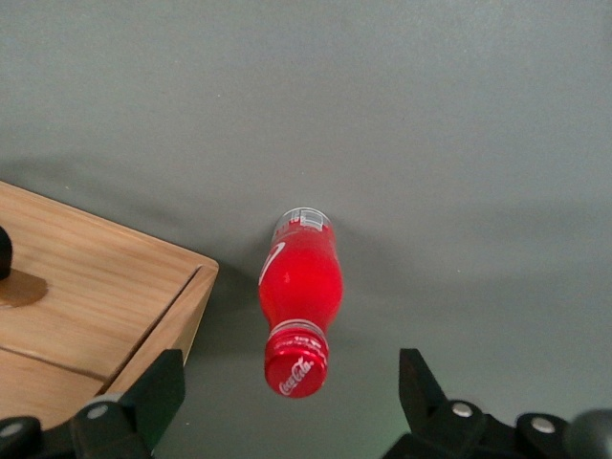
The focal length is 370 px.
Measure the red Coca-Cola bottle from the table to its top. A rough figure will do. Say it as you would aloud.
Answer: eighteen centimetres
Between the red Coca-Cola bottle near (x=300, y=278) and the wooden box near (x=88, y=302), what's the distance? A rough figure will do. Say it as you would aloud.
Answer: twelve centimetres
